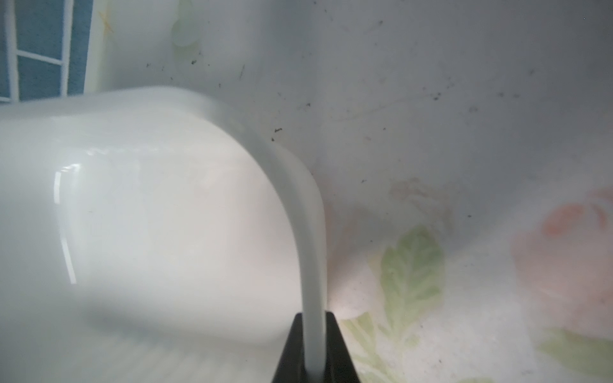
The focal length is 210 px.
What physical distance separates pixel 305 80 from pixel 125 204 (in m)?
0.135

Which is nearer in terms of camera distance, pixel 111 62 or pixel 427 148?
pixel 427 148

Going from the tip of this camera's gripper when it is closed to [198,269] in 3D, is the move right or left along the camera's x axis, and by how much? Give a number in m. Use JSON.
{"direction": "left", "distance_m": 0.072}

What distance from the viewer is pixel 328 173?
0.399 ft

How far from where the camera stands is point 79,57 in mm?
270

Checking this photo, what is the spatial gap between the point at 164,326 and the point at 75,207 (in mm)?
99

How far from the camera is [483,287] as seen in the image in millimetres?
93

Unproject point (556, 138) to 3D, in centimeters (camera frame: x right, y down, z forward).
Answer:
(8.8, -2.0, 7.6)

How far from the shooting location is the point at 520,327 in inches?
3.51

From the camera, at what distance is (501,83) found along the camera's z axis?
0.268 feet

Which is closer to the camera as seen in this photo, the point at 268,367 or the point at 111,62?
the point at 268,367

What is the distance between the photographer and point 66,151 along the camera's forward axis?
136 mm

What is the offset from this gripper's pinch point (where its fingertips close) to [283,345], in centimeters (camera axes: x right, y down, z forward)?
(-1.7, 3.6, 4.0)

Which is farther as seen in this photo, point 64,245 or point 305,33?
point 64,245

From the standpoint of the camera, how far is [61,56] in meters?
0.280

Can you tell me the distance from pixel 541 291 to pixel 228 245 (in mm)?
149

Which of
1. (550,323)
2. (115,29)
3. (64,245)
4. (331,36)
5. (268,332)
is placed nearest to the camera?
(550,323)

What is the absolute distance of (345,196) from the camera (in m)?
0.118

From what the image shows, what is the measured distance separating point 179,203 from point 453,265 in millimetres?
151

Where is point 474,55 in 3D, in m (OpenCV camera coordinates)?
(0.065, -0.052, 0.084)

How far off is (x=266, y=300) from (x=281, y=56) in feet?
0.450

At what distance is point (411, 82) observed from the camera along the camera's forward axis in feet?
0.316

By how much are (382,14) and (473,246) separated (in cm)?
10.5

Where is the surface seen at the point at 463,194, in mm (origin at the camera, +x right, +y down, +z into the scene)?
(66, -1, 92)

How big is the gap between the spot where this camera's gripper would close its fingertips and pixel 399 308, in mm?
50

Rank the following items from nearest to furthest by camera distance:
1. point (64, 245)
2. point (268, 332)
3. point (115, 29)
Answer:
point (268, 332), point (64, 245), point (115, 29)

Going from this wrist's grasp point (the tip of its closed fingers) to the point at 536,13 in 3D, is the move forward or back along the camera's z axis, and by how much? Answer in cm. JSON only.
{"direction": "back", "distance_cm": 2.1}
